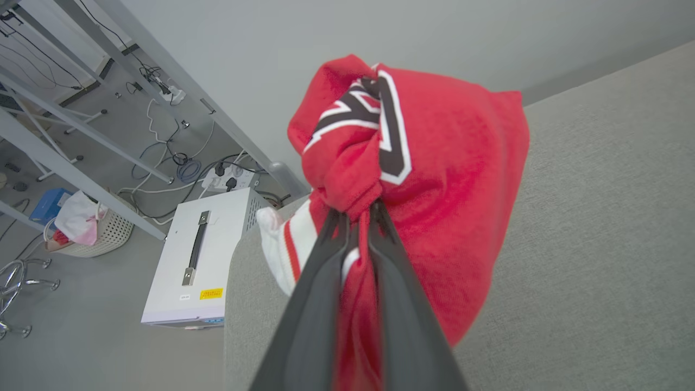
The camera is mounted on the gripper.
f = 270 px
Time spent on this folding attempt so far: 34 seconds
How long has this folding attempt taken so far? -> It has taken 34 seconds so far.
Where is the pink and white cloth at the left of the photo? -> It is in the basket on the floor.
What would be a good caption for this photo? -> A gripper holds up a bunched piece of fabric above a grey surface.
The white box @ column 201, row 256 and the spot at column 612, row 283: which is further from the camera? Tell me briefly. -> Probably the white box @ column 201, row 256.
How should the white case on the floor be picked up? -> By its top handle.
